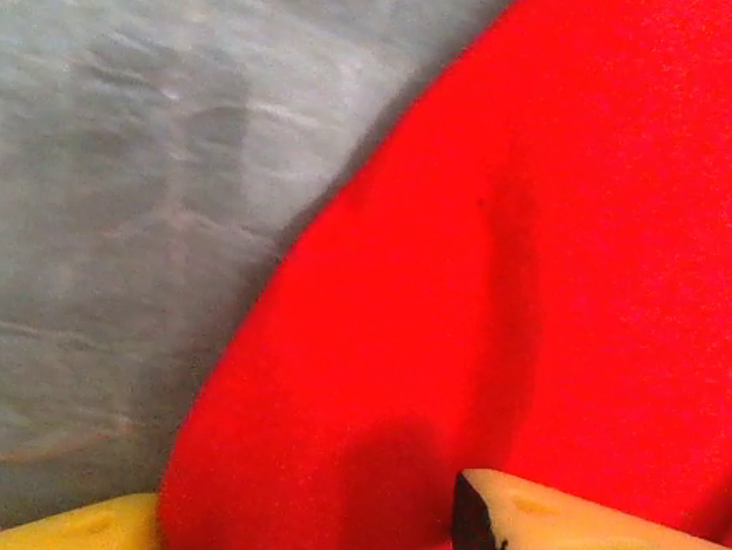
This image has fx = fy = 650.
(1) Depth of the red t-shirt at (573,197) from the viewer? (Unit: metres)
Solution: 0.100 metres
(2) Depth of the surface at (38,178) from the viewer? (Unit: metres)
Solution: 0.078 metres
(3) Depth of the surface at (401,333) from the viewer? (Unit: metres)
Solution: 0.095 metres
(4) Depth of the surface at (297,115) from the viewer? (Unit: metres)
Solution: 0.087 metres
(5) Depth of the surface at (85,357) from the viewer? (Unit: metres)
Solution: 0.084 metres
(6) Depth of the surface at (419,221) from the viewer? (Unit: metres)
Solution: 0.093 metres
